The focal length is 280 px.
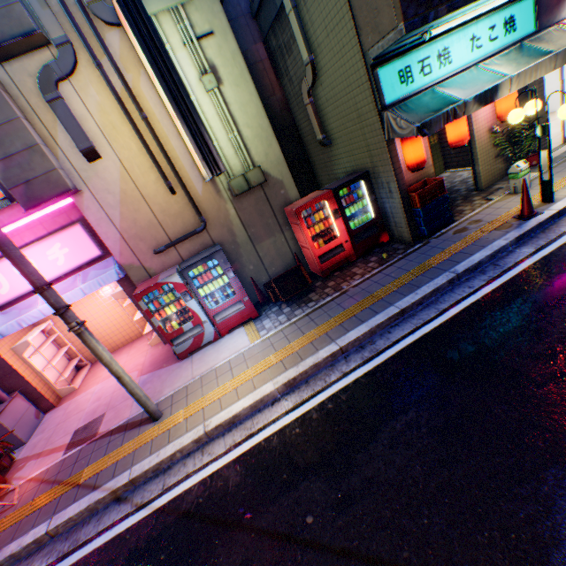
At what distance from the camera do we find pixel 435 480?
9.98ft

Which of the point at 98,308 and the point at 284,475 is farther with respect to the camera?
the point at 98,308

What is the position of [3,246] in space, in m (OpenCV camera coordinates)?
(-4.07, -0.53, 4.12)

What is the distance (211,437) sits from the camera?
4.87 m

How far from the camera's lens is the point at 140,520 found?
4.14m

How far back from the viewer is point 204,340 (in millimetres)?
7301

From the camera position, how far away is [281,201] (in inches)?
310

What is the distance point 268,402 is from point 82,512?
132 inches

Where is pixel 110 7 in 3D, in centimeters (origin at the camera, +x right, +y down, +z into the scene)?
(-341, -543, 558)

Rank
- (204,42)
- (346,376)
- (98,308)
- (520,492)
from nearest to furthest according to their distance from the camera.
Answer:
(520,492) < (346,376) < (204,42) < (98,308)

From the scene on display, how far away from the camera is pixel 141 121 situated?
6414mm

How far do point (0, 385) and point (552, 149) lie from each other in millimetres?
17429

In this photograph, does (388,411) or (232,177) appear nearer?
(388,411)

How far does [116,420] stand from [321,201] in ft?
23.0

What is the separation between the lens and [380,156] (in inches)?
269

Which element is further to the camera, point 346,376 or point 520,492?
point 346,376

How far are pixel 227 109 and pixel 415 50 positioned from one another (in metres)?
4.26

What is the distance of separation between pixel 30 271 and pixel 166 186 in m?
3.42

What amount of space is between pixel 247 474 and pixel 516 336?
14.3 feet

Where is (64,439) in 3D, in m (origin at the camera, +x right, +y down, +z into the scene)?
(-5.00, 3.59, 6.46)

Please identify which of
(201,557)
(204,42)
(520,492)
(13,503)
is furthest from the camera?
(204,42)

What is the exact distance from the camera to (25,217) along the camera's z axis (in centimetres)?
667

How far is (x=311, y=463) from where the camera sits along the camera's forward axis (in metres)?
3.77
